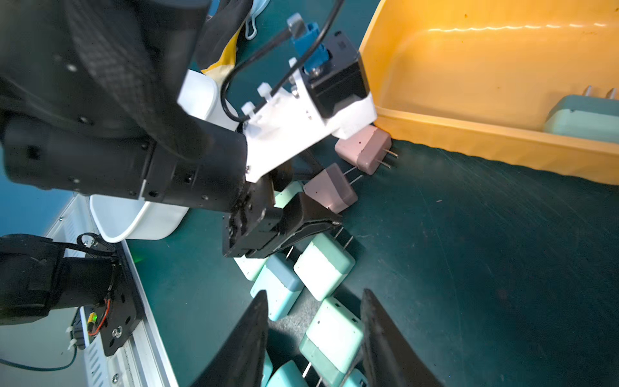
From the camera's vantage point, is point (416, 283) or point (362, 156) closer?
point (416, 283)

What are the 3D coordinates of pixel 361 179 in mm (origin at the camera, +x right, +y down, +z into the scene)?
(59, -5, 241)

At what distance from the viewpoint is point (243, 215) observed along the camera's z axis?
14.4 cm

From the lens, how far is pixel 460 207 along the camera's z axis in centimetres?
19.5

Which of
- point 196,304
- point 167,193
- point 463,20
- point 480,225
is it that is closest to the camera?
point 167,193

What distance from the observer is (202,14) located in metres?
0.073

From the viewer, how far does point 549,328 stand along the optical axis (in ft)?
0.495

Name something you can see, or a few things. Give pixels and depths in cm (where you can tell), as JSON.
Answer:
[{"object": "green plug", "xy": [583, 117]}, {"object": "pink plug", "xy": [330, 191], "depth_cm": 22.1}]

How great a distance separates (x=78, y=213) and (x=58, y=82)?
59.6 cm

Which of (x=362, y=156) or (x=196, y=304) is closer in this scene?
(x=362, y=156)

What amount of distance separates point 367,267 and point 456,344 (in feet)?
0.271

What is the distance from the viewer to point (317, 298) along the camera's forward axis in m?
0.196

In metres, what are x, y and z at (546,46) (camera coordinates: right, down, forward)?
(0.228, -0.122, 0.207)

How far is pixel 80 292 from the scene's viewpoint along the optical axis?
11.90 inches

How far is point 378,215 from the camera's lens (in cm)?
22.2

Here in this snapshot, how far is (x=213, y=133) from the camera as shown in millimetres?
126

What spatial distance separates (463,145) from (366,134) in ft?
0.280

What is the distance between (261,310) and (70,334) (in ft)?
1.591
